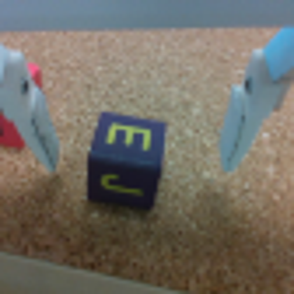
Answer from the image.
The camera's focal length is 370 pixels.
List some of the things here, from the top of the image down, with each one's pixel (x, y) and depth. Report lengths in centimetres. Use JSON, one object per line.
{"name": "red block", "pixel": [8, 134], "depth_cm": 20.5}
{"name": "dark purple letter cube", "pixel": [127, 155], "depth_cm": 17.4}

